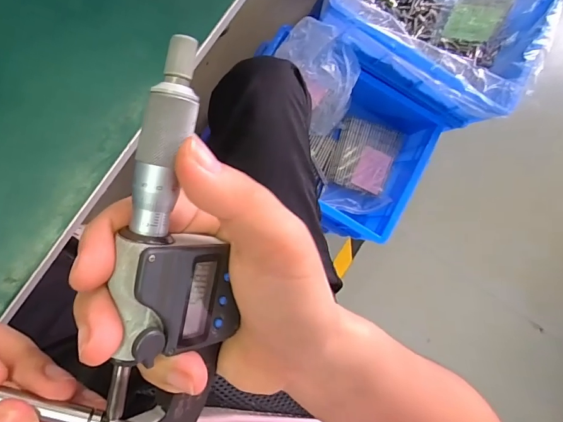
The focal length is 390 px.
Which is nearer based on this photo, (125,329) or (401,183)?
(125,329)

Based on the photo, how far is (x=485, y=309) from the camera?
4.525 ft

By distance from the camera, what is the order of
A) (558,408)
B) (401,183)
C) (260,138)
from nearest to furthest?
(260,138), (401,183), (558,408)

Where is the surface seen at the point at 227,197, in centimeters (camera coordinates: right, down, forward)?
(-1.9, -0.5, 12.6)

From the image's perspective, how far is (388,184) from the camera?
0.892m

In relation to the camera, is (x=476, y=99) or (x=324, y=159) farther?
(x=324, y=159)

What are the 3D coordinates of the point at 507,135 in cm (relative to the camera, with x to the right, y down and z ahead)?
(71.1, -25.4, 139.4)

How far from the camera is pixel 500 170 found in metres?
1.376

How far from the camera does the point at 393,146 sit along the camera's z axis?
3.019ft

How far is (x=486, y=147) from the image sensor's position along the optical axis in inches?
56.02

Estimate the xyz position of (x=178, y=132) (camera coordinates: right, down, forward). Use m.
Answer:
(-0.036, -0.027, 0.127)

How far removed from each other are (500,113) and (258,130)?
0.542m

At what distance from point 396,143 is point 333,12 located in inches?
12.98

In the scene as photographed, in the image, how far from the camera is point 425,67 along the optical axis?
75.0 centimetres

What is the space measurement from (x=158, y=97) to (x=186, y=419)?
0.136 meters

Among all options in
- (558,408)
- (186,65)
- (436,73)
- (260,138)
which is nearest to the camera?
(186,65)

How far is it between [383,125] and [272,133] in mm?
535

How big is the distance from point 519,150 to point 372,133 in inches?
28.48

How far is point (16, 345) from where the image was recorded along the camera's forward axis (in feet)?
0.473

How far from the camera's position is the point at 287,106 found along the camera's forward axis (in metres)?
0.455

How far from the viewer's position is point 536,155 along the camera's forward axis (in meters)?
1.369

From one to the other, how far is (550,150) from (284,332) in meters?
1.465

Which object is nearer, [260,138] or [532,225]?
[260,138]
